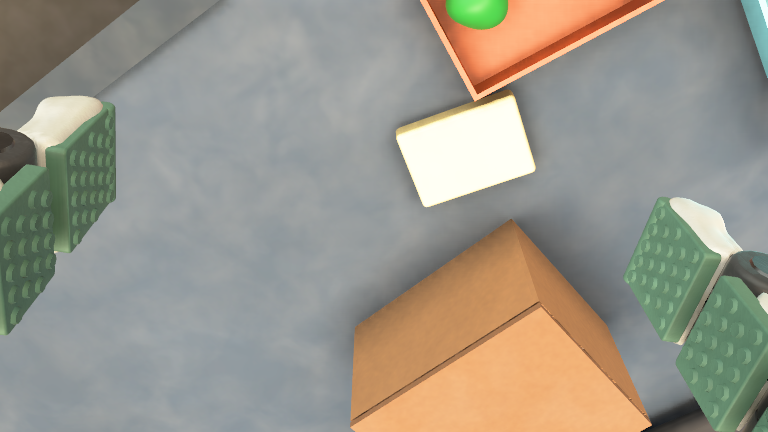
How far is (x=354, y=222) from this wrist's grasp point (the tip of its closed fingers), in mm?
305

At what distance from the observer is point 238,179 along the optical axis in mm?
437

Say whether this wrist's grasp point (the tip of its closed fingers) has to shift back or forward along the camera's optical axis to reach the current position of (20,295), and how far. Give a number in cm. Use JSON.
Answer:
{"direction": "back", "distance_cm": 4.2}

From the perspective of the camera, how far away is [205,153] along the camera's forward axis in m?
0.427

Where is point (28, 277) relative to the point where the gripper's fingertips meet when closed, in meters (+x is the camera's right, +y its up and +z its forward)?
(-0.059, -0.015, -0.038)

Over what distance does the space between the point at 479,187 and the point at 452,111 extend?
0.169ft

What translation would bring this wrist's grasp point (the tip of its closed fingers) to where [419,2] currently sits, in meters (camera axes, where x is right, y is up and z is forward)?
(0.019, 0.115, 0.232)

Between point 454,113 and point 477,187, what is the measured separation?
0.051 meters

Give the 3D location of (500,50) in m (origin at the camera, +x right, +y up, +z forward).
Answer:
(0.067, 0.095, 0.393)

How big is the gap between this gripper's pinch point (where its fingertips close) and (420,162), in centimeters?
26.9

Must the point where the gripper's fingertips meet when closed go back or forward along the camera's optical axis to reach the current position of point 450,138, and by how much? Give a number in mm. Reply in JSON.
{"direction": "forward", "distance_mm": 259}

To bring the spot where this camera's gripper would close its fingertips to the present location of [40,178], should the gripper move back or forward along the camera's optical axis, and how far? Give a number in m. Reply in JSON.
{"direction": "back", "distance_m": 0.040}

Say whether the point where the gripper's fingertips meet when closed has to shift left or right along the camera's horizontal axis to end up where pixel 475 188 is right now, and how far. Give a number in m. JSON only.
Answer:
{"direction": "right", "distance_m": 0.056}

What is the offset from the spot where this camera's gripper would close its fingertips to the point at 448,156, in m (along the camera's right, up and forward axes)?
(0.038, 0.032, 0.265)

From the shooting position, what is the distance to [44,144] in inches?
4.62

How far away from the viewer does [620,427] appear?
417 mm

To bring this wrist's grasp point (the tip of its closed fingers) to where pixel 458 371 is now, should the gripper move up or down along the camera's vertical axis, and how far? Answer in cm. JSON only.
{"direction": "down", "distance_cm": 9.4}

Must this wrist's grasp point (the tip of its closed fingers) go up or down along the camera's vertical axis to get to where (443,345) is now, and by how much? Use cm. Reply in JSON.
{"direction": "down", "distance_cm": 8.2}

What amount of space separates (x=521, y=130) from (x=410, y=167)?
7.0 cm

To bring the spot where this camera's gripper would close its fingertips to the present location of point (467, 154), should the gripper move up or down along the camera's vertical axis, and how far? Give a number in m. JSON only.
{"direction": "up", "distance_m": 0.033}
